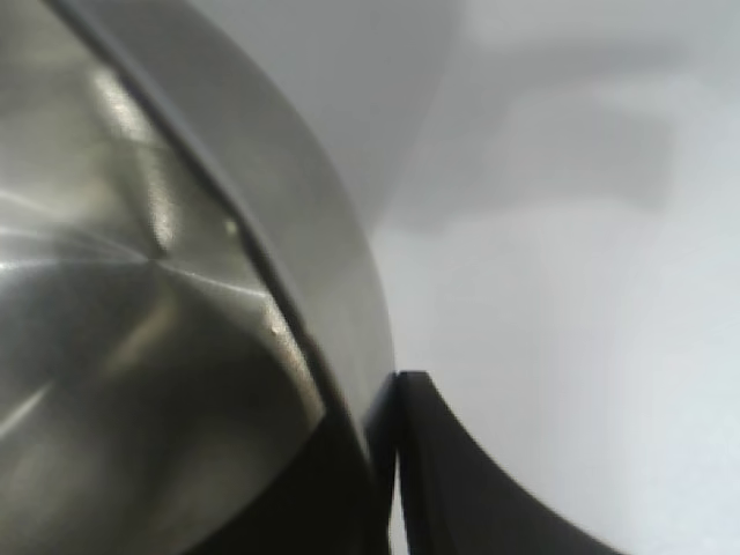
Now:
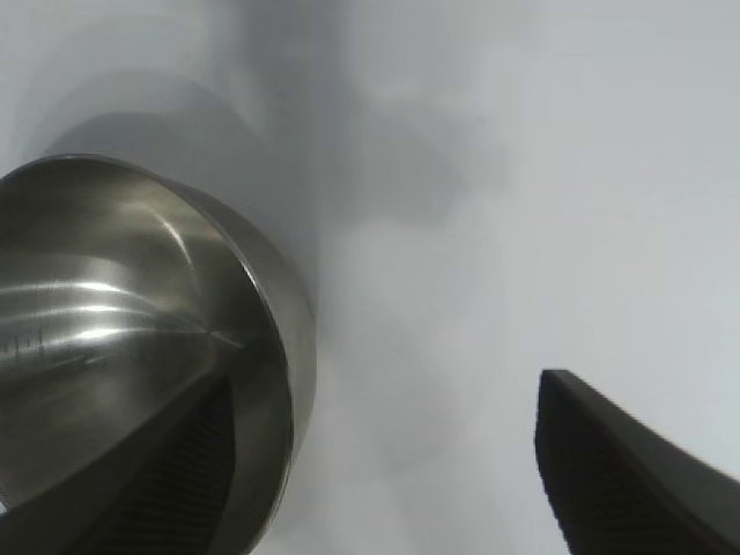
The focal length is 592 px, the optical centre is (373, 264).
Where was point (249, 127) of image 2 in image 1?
out of view
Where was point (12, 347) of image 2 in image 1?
out of view
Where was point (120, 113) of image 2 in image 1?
out of view
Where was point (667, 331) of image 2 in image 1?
out of view
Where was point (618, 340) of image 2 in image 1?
out of view
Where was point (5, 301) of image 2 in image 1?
out of view
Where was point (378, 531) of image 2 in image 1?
out of view
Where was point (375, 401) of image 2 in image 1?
[542, 478]
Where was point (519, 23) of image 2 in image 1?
out of view
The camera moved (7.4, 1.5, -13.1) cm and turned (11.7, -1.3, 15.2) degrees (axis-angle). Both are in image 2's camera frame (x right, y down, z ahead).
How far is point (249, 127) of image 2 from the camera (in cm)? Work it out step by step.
In image 1: out of view, so can't triangulate
Depth by eye ≈ 30.3 cm
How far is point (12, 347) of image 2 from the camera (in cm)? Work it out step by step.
In image 1: out of view, so can't triangulate
Depth by eye ≈ 29.1 cm
